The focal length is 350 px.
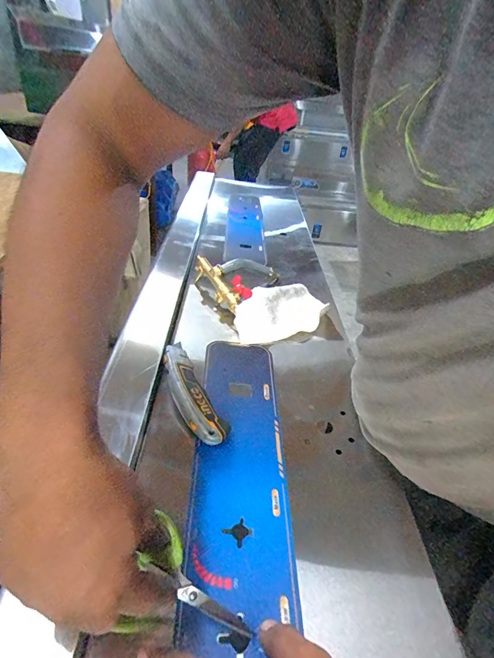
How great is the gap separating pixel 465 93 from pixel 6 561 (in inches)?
12.74

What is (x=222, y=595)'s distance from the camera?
286 millimetres

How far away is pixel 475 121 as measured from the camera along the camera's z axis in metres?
0.151

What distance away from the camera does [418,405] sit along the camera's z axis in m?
0.261

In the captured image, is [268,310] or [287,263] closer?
[268,310]

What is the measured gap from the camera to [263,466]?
387 mm

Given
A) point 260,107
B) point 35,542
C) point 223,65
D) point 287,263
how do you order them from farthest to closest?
point 287,263 > point 260,107 > point 223,65 > point 35,542

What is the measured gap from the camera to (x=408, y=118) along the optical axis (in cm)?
17.5

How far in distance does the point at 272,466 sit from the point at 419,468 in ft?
0.495

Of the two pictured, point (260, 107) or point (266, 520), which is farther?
point (266, 520)

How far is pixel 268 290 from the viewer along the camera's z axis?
615 mm

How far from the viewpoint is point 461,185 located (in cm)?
16.3

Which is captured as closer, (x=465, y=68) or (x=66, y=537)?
(x=465, y=68)

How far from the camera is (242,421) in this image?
42.6 cm

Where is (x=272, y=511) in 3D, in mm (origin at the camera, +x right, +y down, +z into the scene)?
(25, 179, 346)

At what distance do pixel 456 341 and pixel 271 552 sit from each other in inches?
9.47

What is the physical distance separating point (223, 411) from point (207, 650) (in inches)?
8.69

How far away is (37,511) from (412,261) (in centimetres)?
26.0

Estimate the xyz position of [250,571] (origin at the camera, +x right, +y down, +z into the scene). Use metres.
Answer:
(0.003, 0.208, 0.303)

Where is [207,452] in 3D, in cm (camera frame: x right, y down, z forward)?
(-4.3, 13.5, 38.8)

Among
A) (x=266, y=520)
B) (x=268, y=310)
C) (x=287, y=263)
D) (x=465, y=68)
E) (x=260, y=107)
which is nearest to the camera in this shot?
(x=465, y=68)

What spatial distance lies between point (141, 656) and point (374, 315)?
307 millimetres

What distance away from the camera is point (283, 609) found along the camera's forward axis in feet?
0.932
